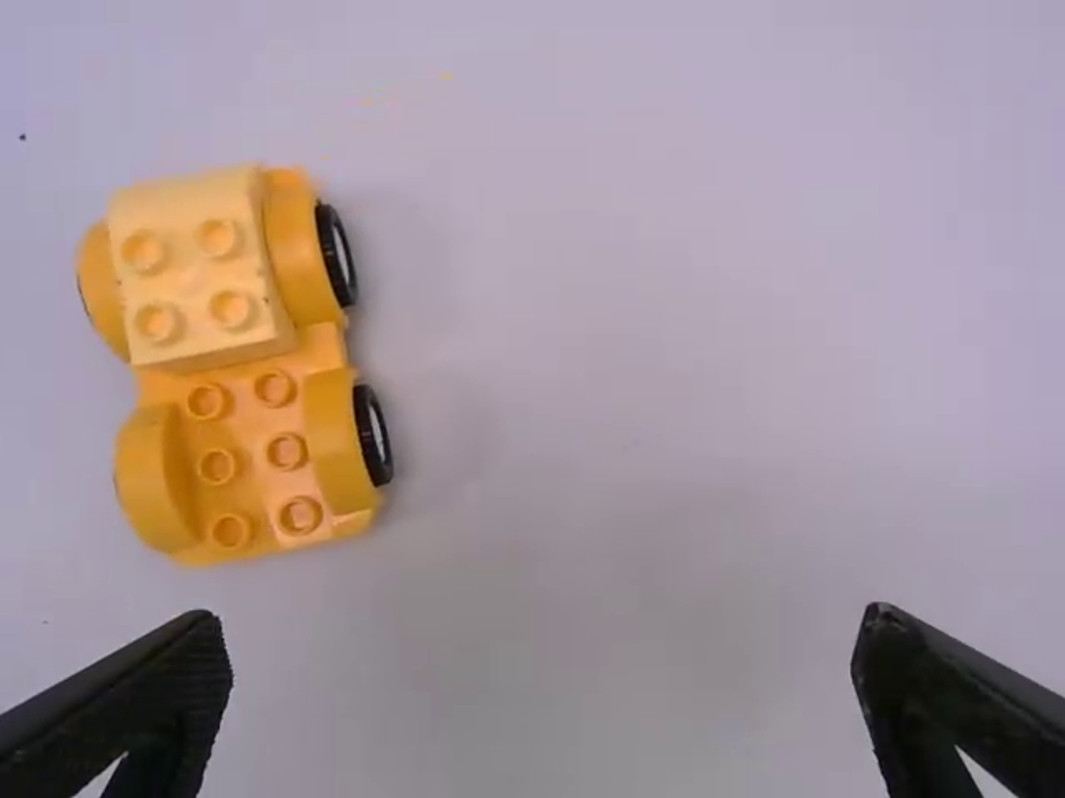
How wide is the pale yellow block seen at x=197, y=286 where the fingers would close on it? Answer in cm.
About 3.2 centimetres.

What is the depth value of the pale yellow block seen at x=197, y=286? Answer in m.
About 0.142 metres.

